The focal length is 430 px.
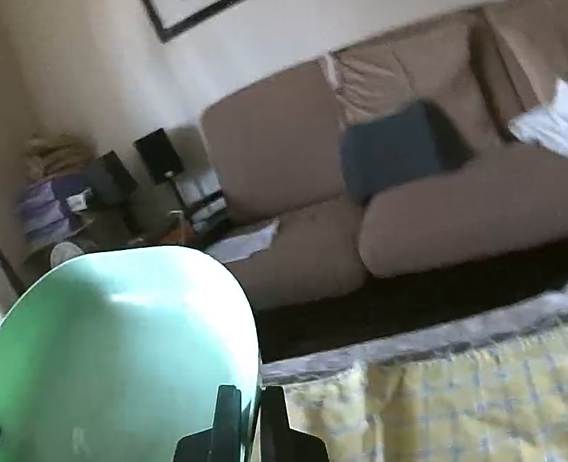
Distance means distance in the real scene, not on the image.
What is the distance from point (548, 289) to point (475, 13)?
1.06 m

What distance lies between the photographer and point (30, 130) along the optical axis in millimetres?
2026

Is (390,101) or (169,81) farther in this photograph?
(169,81)

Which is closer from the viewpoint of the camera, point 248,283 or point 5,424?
point 5,424

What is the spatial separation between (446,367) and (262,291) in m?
0.73

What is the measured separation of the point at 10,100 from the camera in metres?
1.95

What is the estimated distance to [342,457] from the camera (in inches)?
15.60

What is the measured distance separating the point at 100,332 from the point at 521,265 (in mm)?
1005

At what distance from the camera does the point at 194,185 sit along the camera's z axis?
2.01 m

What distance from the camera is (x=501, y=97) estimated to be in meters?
1.34

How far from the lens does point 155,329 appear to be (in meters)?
0.15

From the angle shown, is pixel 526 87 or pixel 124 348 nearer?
pixel 124 348

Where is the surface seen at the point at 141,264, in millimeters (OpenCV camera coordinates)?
(-55, 12, 162)

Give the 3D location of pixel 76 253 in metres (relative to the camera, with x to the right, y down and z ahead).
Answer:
(-0.899, 0.079, 1.735)

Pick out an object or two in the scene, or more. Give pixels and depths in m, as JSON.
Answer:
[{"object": "tabletop", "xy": [460, 327], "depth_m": 0.533}, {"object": "yellow checked cloth", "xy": [566, 433], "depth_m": 0.300}]

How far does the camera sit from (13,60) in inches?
79.01

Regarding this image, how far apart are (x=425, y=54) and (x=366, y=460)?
1349 mm

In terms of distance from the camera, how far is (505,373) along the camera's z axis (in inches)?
16.30
